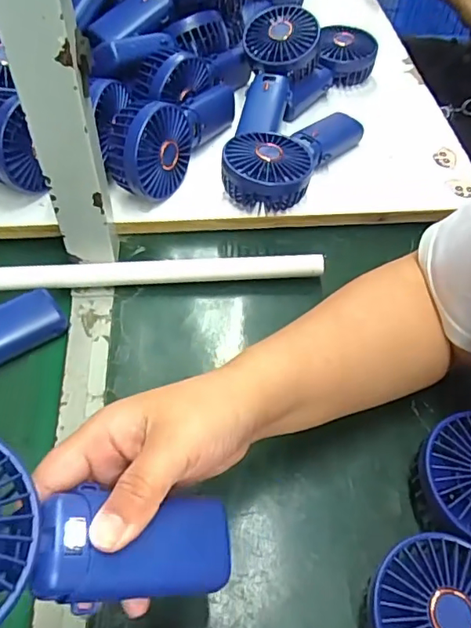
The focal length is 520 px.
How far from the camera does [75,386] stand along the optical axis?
1.377ft

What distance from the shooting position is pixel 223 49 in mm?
580

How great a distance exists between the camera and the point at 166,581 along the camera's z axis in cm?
25.0

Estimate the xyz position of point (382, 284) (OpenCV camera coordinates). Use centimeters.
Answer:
(11.0, -2.2, 38.5)

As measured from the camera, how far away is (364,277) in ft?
1.313

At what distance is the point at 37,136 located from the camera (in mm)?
355

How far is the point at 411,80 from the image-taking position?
666mm

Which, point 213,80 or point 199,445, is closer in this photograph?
point 199,445

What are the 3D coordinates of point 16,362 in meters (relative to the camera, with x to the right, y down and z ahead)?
(-0.178, 0.039, 0.440)

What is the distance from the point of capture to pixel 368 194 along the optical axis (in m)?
0.536

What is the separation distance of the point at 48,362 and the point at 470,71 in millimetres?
845

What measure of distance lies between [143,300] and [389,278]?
8.32 inches

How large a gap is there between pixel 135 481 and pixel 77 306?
0.258 m

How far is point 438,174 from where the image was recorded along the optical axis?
0.555m

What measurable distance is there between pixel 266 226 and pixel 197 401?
28.4cm

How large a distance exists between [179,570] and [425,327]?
0.700 feet

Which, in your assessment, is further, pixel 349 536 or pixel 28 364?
pixel 28 364

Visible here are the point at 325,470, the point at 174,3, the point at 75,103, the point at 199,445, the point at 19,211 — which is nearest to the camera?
the point at 199,445

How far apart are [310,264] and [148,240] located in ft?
0.516

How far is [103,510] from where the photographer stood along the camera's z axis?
237 millimetres

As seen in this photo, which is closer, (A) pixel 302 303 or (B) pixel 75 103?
(B) pixel 75 103

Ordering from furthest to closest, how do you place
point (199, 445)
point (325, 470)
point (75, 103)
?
point (325, 470) > point (75, 103) > point (199, 445)

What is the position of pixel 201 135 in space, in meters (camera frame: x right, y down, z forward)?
(-0.034, -0.184, 0.530)
